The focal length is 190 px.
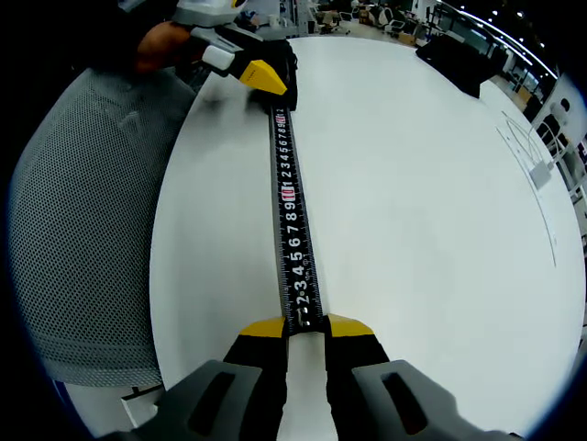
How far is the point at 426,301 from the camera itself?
12.3 centimetres

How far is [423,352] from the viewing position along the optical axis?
0.352 feet

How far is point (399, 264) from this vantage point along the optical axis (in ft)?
0.45

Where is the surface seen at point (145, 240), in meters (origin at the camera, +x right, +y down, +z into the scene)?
(-0.171, 0.016, 0.163)

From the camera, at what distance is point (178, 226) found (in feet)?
0.52

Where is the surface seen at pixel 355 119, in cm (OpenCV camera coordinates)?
(6.4, -12.3, 19.7)

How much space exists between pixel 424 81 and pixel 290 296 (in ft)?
1.46

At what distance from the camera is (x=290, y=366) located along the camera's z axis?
0.11m

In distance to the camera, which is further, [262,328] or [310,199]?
[310,199]

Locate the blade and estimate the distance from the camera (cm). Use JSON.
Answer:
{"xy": [293, 220], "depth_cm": 13.9}

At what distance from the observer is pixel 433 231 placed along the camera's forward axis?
0.14 meters

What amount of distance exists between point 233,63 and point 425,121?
24.5cm

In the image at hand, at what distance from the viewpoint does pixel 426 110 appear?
0.21 m

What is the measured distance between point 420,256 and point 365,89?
9.59 inches

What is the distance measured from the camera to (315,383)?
107 mm

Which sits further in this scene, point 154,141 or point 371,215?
point 154,141

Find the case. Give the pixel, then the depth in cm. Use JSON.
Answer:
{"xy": [286, 68], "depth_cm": 15.4}

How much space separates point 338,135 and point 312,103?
2.76 inches
